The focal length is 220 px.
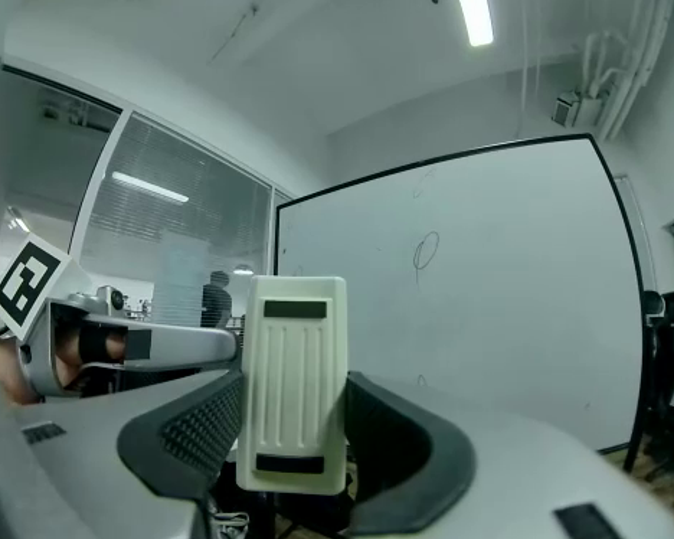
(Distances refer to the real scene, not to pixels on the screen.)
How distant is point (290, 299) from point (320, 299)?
0.65 inches

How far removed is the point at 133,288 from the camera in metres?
0.841

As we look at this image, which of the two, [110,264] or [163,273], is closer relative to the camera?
[110,264]

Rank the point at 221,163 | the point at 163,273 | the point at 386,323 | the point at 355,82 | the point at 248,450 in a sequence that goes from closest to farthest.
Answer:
the point at 248,450
the point at 386,323
the point at 163,273
the point at 221,163
the point at 355,82

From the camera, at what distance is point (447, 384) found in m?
0.533

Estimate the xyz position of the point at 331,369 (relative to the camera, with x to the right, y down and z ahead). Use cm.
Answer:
(-0.2, 5.2, 10.8)

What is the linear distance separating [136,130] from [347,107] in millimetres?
2389

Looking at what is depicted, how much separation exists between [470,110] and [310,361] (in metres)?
3.107

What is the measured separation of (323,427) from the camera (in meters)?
0.100

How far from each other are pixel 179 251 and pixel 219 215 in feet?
1.309

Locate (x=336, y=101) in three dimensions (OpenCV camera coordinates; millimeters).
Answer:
(59, -2049, 2285)

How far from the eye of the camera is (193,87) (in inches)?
44.96

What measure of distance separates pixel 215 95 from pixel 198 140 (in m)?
0.564

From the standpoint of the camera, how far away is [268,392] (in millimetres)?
100

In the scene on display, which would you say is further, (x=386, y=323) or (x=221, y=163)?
(x=221, y=163)

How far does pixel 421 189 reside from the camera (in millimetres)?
648

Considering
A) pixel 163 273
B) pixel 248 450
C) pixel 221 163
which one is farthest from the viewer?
pixel 221 163

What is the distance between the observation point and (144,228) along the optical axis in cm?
90.6

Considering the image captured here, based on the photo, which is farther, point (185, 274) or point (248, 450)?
point (185, 274)

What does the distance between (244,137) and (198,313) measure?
4.892 feet

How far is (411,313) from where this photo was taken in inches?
23.92

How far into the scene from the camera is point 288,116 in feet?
6.866

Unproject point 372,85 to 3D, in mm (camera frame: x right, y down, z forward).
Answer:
(486, -2113, 2098)
